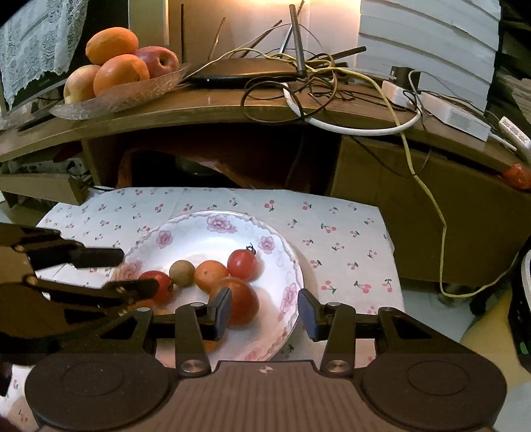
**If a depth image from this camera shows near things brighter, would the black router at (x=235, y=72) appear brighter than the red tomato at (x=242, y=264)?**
no

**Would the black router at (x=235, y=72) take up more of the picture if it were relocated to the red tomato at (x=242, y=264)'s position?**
yes

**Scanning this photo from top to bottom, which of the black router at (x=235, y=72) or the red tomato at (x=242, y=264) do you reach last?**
the red tomato

